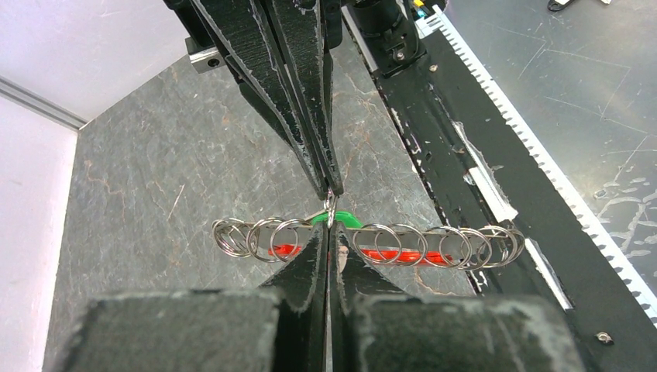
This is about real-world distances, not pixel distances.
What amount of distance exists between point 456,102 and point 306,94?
1.134 ft

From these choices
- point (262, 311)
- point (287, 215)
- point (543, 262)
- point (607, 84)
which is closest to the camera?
point (262, 311)

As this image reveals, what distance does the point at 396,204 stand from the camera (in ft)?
1.345

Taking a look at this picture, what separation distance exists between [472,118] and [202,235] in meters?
0.426

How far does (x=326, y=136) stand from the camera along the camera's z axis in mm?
138

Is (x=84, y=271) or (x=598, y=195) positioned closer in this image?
(x=598, y=195)

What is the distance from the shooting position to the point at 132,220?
2.012 ft

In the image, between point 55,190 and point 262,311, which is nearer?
point 262,311

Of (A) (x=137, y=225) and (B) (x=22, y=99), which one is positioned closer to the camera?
(A) (x=137, y=225)

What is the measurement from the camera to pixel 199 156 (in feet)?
1.967

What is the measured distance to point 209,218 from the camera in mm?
532

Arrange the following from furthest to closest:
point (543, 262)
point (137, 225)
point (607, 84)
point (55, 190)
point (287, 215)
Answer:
point (55, 190) → point (137, 225) → point (287, 215) → point (607, 84) → point (543, 262)

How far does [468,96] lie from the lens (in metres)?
0.419

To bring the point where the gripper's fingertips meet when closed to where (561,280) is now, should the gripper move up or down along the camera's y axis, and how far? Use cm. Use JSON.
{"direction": "down", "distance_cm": 6.8}

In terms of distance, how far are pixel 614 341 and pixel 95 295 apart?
2.362 feet

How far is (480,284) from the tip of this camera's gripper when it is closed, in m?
0.256

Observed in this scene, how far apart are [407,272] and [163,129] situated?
1.874 ft

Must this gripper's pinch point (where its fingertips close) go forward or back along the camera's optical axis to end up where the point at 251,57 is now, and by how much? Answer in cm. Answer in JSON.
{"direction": "back", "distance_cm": 2.9}

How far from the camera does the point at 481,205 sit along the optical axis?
36.8cm

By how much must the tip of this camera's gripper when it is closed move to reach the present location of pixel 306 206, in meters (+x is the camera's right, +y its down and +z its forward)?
(-0.036, 0.008, 0.314)

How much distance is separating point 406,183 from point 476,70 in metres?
0.175

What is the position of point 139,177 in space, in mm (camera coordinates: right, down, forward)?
(-383, -18, 654)

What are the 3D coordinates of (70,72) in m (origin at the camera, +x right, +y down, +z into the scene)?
(-0.600, -0.262, 0.757)

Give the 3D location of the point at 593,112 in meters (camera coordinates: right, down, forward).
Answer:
(0.276, -0.079, 0.352)

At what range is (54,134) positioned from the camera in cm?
80.9

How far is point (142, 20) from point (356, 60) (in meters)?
0.501

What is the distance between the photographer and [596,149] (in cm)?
33.9
